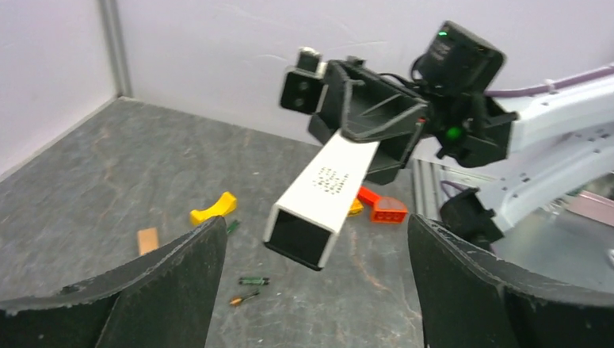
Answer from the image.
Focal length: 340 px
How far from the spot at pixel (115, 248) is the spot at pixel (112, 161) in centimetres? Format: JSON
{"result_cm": 20.8}

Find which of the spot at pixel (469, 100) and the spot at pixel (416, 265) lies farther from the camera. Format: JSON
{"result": "spot at pixel (469, 100)"}

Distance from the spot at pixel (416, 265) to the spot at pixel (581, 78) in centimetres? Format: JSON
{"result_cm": 38.1}

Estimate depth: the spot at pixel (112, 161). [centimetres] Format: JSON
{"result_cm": 64.8}

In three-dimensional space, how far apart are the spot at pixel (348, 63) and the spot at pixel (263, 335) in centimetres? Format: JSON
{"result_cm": 35.4}

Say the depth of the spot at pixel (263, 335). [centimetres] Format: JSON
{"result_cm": 44.6}

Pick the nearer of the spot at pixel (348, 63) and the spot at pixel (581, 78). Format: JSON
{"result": "spot at pixel (348, 63)"}

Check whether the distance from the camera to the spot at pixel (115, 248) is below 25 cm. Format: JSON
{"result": false}

